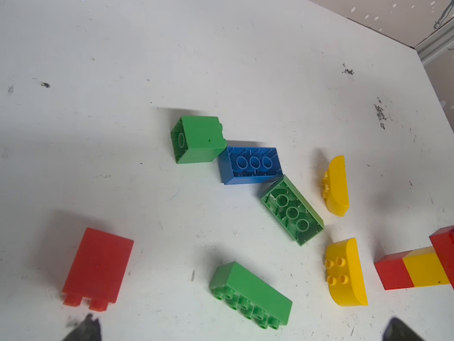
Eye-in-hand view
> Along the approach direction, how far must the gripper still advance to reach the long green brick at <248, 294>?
10.1 cm or so.
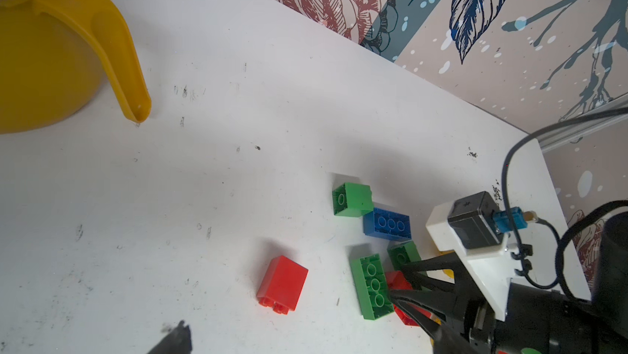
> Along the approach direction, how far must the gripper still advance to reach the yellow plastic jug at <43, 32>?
11.6 cm or so.
